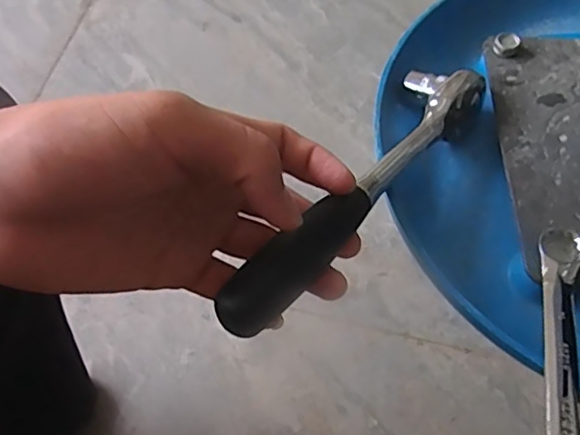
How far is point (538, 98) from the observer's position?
300 millimetres

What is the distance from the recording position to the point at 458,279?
26.6 cm

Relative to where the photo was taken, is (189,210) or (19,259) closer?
(19,259)

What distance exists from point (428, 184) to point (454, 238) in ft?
0.118

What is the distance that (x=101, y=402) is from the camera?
59.7cm

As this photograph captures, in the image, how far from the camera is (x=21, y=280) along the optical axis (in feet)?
0.657

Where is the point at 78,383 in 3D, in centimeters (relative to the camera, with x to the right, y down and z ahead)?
(-16.8, 13.2, 44.5)

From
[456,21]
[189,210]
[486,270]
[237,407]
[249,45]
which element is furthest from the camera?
[249,45]

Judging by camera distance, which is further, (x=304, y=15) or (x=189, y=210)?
(x=304, y=15)

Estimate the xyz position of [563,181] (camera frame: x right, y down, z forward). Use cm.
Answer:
(13.4, -1.8, 26.7)

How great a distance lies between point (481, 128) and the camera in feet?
1.020

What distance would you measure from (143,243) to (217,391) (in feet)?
1.374

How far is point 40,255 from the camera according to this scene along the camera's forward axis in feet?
0.635

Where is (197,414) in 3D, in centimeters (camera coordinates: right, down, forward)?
(-9.8, 20.9, 58.3)

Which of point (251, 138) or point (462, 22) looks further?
point (462, 22)

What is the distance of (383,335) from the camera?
0.607 metres

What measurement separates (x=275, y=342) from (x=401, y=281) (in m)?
0.162

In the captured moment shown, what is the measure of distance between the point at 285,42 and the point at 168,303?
0.412 m

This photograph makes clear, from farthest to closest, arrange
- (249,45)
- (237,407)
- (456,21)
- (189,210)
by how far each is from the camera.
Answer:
(249,45) → (237,407) → (456,21) → (189,210)

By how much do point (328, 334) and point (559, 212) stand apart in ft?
1.284

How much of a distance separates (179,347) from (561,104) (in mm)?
472

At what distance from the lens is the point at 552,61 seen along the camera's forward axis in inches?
12.46

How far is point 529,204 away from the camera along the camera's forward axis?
0.870 feet
